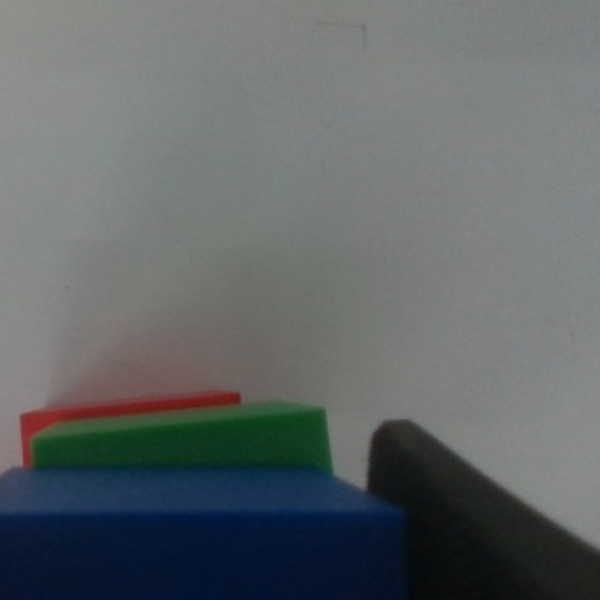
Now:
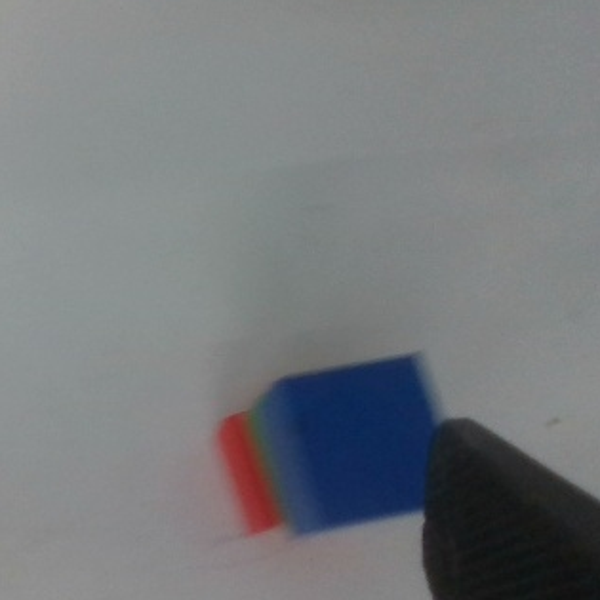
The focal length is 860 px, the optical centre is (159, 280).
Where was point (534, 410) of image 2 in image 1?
[578, 434]
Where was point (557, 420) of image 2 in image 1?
out of view
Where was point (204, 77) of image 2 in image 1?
out of view
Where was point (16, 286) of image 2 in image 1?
out of view
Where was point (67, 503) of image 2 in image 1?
out of view
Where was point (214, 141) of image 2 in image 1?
out of view
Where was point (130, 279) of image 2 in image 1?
out of view
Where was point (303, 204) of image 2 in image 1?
out of view
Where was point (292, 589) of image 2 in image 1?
out of view
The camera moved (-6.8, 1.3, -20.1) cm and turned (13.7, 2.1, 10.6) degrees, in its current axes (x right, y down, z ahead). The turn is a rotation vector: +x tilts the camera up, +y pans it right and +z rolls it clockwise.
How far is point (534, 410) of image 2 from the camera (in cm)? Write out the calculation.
Match in image 1: (578, 434)
Lens distortion: small
With the camera's turn undone = (578, 434) rotated by (-13.7, -2.1, -10.6) degrees = (606, 570)
Shift in y = 570 - 410 = 160 px
Pixels from centre = 570 - 280 = 290 px
Depth = (focal length * move down - pixels from centre * move ahead) / shift = (860 * 1.3 - 290 * (-20.1)) / 160 = (1118 - (-5829)) / 160 = 6947 / 160 = 43.4 cm
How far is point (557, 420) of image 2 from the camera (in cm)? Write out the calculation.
Match in image 1: out of view, so can't triangulate
Depth by eye ~ 43.0 cm
